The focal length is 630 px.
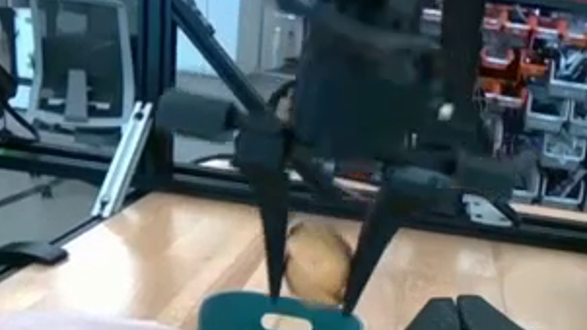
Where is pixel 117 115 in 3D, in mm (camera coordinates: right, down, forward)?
(-802, -223, 3117)

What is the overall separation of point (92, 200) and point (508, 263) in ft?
1.49

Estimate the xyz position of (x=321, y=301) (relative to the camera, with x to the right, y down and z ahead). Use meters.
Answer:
(0.015, 0.072, 0.329)

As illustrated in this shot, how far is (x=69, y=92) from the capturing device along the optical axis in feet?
10.45

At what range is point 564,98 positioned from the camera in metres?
2.06

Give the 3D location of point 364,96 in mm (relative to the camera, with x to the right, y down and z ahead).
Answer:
(32, -30, 275)

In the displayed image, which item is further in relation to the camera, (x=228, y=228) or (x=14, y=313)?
(x=228, y=228)

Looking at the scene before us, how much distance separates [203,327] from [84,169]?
18.47 inches

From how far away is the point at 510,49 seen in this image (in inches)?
84.01

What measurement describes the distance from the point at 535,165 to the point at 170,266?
181.6 centimetres

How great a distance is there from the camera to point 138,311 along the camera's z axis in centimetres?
49.4

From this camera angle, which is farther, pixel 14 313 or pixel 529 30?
pixel 529 30

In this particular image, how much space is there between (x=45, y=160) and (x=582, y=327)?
64.9 cm

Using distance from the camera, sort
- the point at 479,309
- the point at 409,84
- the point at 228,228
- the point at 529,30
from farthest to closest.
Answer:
the point at 529,30
the point at 228,228
the point at 409,84
the point at 479,309

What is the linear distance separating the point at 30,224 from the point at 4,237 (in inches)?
6.49

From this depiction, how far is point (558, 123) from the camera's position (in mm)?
2048

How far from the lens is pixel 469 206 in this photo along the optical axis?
74.4cm

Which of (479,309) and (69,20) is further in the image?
(69,20)

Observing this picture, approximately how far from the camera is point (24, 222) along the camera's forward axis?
2.81m

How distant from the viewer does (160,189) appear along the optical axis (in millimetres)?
790

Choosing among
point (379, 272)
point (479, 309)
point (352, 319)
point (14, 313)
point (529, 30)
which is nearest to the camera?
point (479, 309)

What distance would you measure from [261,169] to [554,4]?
206.8 cm

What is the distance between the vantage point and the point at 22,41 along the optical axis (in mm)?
3410
